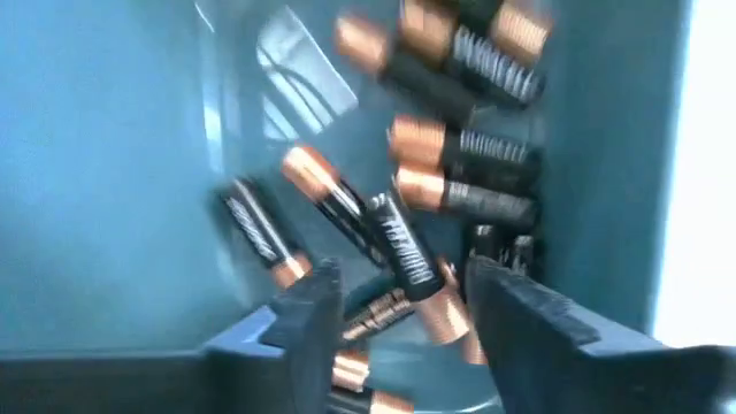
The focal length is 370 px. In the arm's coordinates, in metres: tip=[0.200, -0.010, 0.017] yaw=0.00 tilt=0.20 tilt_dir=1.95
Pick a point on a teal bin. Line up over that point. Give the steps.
Teal bin: pixel (165, 93)
Going straight down, the gripper lands at: (410, 264)
Gap right in the picture: about -0.087 m
Gap up in the picture: about 0.054 m
Picture right, in the arm's axes = (cos(yaw), sin(yaw)) = (cos(0.00), sin(0.00)) = (1.000, 0.000)
Picture up, in the arm's axes = (-sin(yaw), cos(yaw)) = (0.000, 1.000)
Move = gap right * picture right + gap up * picture up = -0.087 * (1.000, 0.000) + 0.054 * (0.000, 1.000) = (-0.087, 0.054) m
Goal = tip + move = (0.200, -0.010) + (-0.087, 0.054) = (0.113, 0.044) m
Distance to move = sqrt((-0.087)^2 + 0.054^2) = 0.102 m
Lined up before moving (within 0.02 m)? 0.102 >= 0.02, so no
